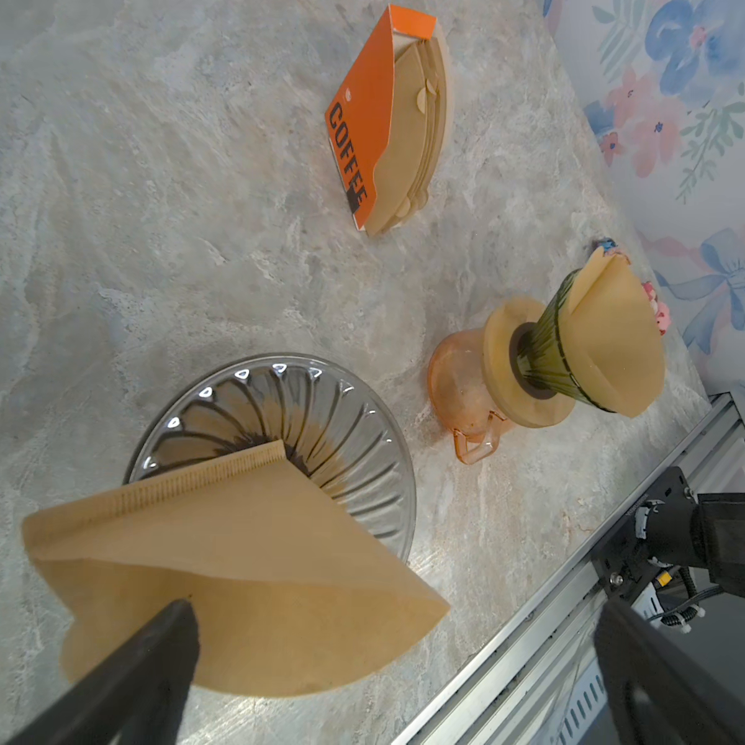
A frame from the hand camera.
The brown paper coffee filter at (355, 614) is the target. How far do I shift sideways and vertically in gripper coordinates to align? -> 1.4 cm left, then 3.6 cm down
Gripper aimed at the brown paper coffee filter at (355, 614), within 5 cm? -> yes
